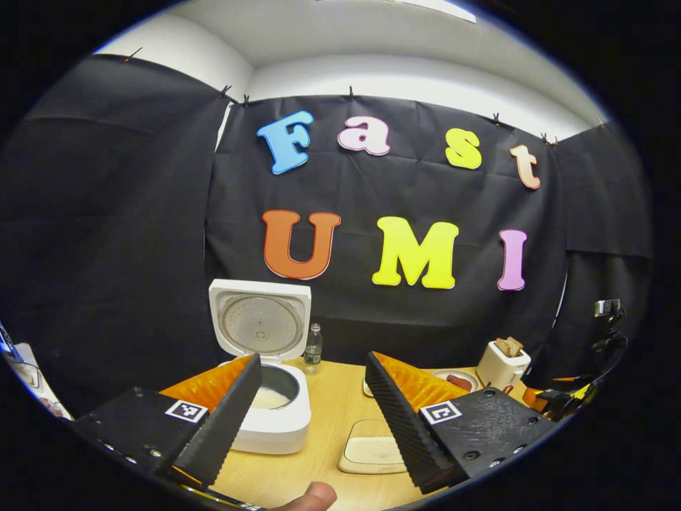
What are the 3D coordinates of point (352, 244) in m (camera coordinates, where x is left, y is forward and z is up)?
(-0.042, 0.810, 0.045)

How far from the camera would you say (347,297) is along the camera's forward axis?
0.808 metres

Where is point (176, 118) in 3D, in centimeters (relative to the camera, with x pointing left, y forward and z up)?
(62.1, 54.8, 61.7)

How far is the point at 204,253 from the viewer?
0.812m

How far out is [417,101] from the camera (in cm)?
75.7

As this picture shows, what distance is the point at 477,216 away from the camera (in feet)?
2.516

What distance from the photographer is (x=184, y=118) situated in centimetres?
58.0

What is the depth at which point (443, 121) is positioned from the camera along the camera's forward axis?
750 mm

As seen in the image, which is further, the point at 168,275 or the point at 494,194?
the point at 494,194

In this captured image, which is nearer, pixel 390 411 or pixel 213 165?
pixel 390 411

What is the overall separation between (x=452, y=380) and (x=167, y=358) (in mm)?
1040

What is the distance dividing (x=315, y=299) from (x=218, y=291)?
44.9 cm

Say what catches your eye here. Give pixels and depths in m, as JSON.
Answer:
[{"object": "wooden table", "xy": [332, 397], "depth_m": 0.525}, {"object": "white toaster", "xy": [501, 363], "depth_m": 0.482}]

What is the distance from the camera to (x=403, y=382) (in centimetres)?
10.0

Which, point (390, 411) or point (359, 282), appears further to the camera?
point (359, 282)

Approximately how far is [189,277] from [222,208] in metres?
0.340

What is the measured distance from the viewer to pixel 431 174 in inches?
30.71

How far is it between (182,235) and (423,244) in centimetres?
89.0
